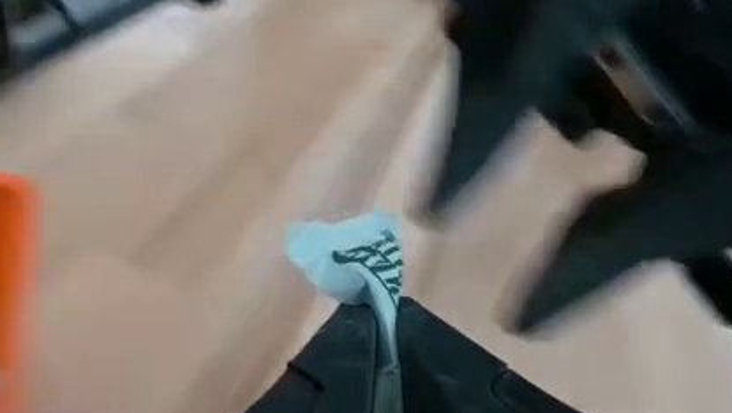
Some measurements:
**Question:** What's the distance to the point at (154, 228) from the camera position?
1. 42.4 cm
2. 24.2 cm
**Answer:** 2

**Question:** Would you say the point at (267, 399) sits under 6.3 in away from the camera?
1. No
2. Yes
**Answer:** 2

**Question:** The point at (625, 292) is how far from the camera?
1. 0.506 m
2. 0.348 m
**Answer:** 2

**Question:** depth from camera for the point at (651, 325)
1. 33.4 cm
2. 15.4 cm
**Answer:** 1

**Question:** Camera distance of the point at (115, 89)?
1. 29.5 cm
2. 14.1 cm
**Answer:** 1

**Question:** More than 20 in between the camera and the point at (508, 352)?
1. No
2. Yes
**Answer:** 1

